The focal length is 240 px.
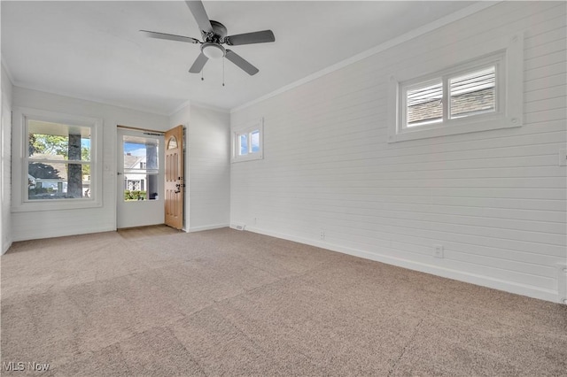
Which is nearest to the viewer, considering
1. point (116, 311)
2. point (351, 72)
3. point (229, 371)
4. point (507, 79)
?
point (229, 371)

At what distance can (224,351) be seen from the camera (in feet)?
4.70

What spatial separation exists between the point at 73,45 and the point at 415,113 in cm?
428

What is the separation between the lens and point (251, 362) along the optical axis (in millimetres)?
1345

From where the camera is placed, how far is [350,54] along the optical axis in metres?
3.28

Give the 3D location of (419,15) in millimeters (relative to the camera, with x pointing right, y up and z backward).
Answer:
(1431, 1822, -2549)

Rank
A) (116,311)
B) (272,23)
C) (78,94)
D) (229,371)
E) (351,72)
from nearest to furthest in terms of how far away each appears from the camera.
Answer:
(229,371) < (116,311) < (272,23) < (351,72) < (78,94)

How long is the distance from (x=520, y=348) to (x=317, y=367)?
127 centimetres

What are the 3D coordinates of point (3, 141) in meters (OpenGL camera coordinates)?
(-4.08, 0.69, -3.54)

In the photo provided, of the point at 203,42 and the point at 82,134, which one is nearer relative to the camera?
the point at 203,42

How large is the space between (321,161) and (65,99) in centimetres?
494

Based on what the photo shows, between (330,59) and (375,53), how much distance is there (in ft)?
1.97

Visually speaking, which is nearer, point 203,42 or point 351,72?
point 203,42

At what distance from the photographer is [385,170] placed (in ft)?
10.00

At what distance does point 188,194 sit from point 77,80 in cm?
261

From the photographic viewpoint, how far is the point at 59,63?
136 inches

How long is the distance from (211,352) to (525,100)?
10.5 feet

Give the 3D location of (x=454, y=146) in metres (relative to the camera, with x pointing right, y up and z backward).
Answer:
(1.79, 0.44, -2.53)

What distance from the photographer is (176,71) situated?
3.72 metres

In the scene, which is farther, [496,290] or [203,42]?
[203,42]

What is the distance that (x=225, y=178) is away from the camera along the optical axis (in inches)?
221

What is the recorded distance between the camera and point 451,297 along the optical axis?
212 cm

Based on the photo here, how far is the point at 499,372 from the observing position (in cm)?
129
